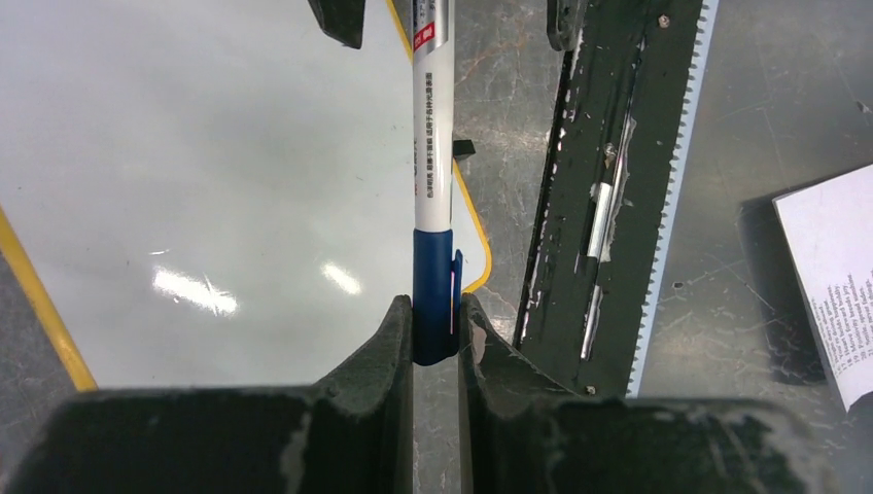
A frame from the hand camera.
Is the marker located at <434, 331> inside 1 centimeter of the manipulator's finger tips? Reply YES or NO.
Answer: NO
